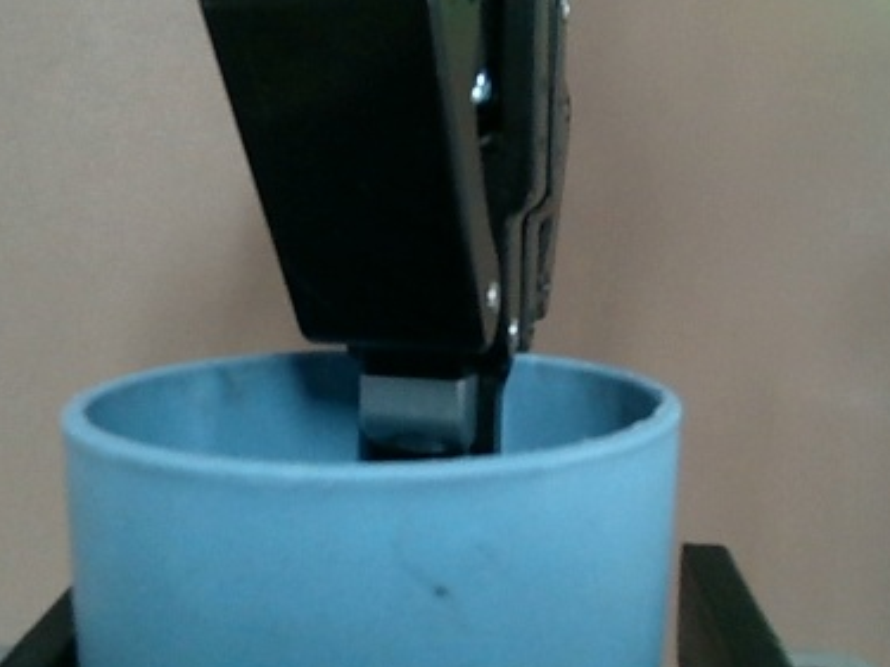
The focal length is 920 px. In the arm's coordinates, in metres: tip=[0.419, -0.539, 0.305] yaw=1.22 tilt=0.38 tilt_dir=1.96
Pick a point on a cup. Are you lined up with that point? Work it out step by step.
Cup: at (323, 630)
Going straight down, the gripper lands at: (419, 602)
Gap right in the picture ≈ -0.025 m
Gap up in the picture ≈ 0.010 m (measured in the arm's xy plane; from this camera angle, the point appears below the landing spot)
Picture right, in the arm's axes = (cos(yaw), sin(yaw)) = (cos(1.22), sin(1.22)) = (0.344, 0.939)
Picture up, in the arm's axes = (-sin(yaw), cos(yaw)) = (-0.939, 0.344)
Move = gap right * picture right + gap up * picture up = -0.025 * (0.344, 0.939) + 0.010 * (-0.939, 0.344) = (-0.018, -0.020) m
New position = tip + move = (0.419, -0.539) + (-0.018, -0.020) = (0.401, -0.559) m
Length of the move = sqrt((-0.018)^2 + (-0.020)^2) = 0.027 m
Lined up (within 0.02 m)? 0.027 >= 0.02, so no
